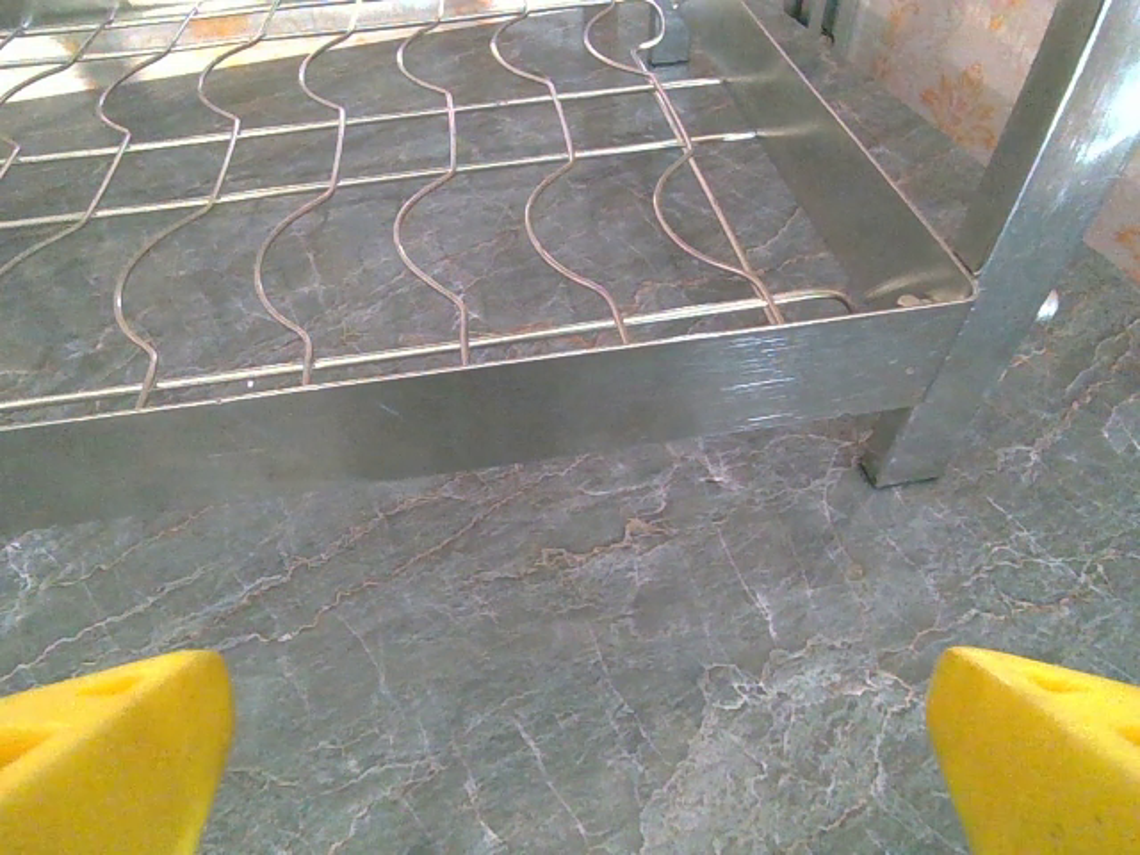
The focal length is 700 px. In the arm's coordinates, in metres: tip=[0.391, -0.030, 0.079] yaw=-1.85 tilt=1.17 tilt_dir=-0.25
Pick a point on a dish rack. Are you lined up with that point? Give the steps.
Dish rack: pixel (405, 239)
Going straight down, the gripper lands at: (599, 800)
Error right in the picture ≈ -0.070 m
Error up in the picture ≈ 0.192 m
Picture right, in the arm's axes = (cos(yaw), sin(yaw)) = (cos(-1.85), sin(-1.85)) = (-0.276, -0.961)
Picture up, in the arm's axes = (-sin(yaw), cos(yaw)) = (0.961, -0.276)
Move = error right × picture right + error up × picture up = -0.070 × (-0.276, -0.961) + 0.192 × (0.961, -0.276) = (0.204, 0.014) m
New position = tip + move = (0.391, -0.030) + (0.204, 0.014) = (0.595, -0.016) m
Length of the move = √(0.204² + 0.014²) = 0.204 m
Lined up (within 0.02 m)? 0.204 ≥ 0.02, so no
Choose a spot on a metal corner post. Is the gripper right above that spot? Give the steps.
Metal corner post: pixel (1066, 143)
Going straight down, the gripper lands at: (599, 800)
Error right in the picture ≈ 0.086 m
Error up in the picture ≈ 0.079 m
Picture right, in the arm's axes = (cos(yaw), sin(yaw)) = (cos(-1.85), sin(-1.85)) = (-0.276, -0.961)
Picture up, in the arm's axes = (-sin(yaw), cos(yaw)) = (0.961, -0.276)
Move = error right × picture right + error up × picture up = 0.086 × (-0.276, -0.961) + 0.079 × (0.961, -0.276) = (0.052, -0.104) m
New position = tip + move = (0.391, -0.030) + (0.052, -0.104) = (0.443, -0.134) m
Length of the move = √(0.052² + (-0.104)²) = 0.116 m
Lined up (within 0.02 m)? 0.116 ≥ 0.02, so no
